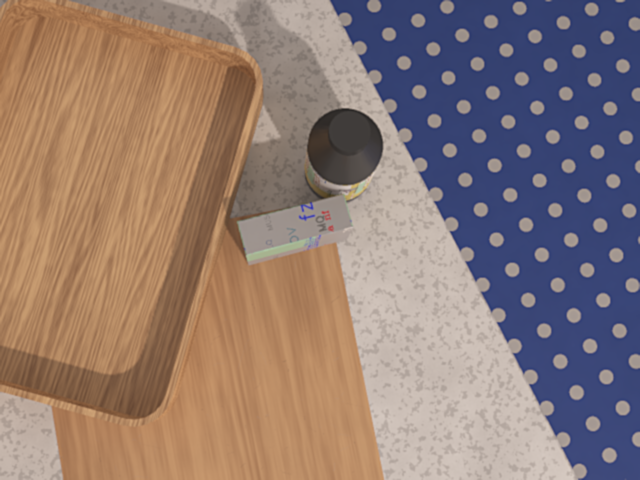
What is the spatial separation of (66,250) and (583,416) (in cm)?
93.7

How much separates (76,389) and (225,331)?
0.427 feet

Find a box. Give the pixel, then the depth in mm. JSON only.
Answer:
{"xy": [295, 229], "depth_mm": 740}

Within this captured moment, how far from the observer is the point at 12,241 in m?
0.80

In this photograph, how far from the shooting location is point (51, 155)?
807mm

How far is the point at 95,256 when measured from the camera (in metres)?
0.80

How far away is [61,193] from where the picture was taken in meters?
0.80

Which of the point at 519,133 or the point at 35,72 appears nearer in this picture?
the point at 35,72

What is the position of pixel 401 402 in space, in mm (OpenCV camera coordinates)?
(68, 136, 796)

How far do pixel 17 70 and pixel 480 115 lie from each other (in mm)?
866

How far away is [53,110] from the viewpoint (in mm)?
812

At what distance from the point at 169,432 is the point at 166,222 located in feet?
0.57

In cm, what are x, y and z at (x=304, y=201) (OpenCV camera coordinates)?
(-1.3, -3.3, 81.5)

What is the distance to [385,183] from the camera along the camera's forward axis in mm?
820

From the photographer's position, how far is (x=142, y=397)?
0.78 metres

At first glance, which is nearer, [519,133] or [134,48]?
[134,48]

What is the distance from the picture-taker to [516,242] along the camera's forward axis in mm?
1485
